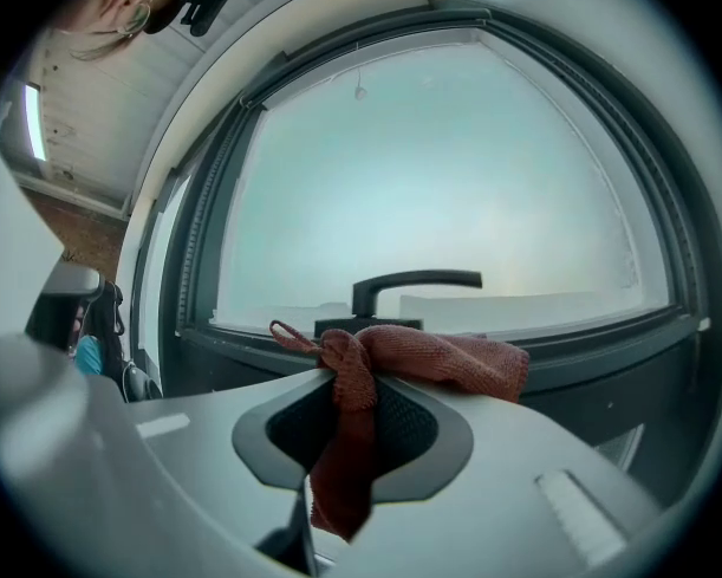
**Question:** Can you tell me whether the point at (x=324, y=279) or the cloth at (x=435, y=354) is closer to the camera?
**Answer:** The cloth at (x=435, y=354).

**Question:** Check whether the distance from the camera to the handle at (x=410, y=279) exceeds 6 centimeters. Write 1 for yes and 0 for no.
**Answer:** 1

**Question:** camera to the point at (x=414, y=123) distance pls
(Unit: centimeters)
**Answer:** Somewhere near 22.1 centimeters.

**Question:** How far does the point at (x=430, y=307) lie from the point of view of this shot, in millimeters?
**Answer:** Roughly 187 millimeters.

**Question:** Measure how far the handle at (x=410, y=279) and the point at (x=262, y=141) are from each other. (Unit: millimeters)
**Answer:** I'd say 602 millimeters.

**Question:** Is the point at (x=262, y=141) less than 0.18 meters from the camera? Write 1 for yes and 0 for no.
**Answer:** 0

